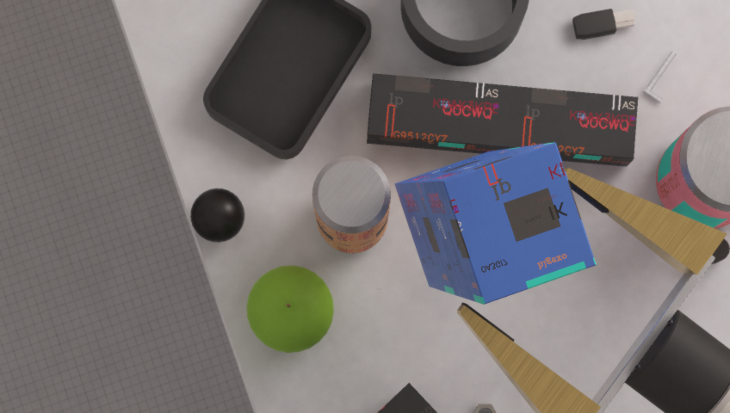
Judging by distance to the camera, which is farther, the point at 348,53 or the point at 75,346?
the point at 75,346

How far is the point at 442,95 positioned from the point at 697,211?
0.663ft

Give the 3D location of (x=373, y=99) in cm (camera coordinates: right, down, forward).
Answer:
(0.6, -7.8, 131.8)

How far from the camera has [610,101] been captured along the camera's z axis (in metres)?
1.318

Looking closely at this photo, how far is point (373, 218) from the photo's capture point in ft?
3.964

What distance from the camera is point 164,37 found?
1.361 metres

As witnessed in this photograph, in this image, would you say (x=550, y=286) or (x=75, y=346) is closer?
(x=550, y=286)

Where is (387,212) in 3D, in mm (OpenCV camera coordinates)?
(16, 4, 1231)

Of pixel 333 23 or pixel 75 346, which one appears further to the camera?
pixel 75 346

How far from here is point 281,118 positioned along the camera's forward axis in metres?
1.350

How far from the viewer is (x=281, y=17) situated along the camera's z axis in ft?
4.463

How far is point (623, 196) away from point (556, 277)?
0.392 feet

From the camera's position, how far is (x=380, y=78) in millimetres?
1320

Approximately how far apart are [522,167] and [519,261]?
0.173ft

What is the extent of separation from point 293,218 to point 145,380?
90.2cm

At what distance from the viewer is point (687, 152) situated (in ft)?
4.065

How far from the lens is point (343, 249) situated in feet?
4.329

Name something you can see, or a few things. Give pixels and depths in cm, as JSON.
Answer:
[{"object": "tray", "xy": [287, 71], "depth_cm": 135.5}, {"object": "hex key", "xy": [658, 77], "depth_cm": 135.4}]
